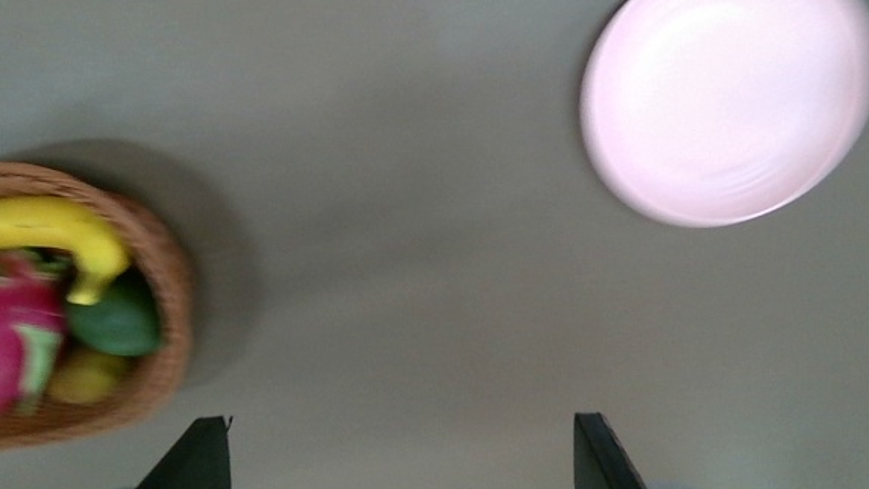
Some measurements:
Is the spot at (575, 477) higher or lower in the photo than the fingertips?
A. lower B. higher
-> A
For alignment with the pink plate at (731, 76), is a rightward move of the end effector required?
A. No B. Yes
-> B
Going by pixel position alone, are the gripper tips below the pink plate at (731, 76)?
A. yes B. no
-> A
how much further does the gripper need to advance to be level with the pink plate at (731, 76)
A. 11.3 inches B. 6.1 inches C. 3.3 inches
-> A
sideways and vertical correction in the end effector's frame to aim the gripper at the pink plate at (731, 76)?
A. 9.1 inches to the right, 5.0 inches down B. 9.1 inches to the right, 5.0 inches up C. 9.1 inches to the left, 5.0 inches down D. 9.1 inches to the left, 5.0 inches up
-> B
